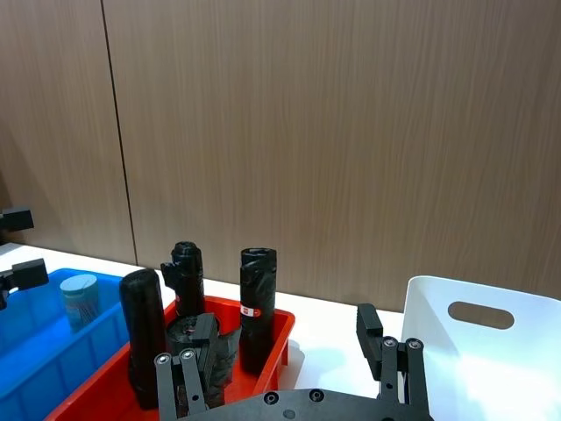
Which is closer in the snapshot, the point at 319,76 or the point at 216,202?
the point at 319,76

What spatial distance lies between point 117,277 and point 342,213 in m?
0.382

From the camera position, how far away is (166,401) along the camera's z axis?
116mm

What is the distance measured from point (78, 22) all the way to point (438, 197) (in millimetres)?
690

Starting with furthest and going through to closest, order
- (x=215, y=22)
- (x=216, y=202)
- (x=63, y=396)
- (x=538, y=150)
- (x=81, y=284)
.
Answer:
1. (x=216, y=202)
2. (x=215, y=22)
3. (x=81, y=284)
4. (x=538, y=150)
5. (x=63, y=396)

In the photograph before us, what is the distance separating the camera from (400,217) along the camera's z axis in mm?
549

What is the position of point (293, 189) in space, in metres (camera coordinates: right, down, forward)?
(0.025, -0.036, 0.591)

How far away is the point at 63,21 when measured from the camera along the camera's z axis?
2.046ft

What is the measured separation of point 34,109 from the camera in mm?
704

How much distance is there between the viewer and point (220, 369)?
0.288 meters

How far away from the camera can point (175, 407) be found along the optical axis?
11.4 centimetres

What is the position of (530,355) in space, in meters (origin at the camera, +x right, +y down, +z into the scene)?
(0.328, 0.189, 0.445)

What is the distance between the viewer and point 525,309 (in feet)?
1.438

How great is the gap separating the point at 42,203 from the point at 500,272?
0.923 m

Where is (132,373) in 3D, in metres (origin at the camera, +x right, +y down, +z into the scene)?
(-0.164, 0.183, 0.386)

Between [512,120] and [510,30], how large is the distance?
0.369ft

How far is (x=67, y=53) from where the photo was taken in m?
0.642

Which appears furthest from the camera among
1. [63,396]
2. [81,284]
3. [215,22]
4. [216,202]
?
[216,202]

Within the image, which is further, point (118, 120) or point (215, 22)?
point (118, 120)

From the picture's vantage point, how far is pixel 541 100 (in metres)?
0.445

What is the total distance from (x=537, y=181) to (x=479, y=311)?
0.723ft

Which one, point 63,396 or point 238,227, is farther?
point 238,227

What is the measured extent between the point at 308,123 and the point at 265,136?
0.078 metres
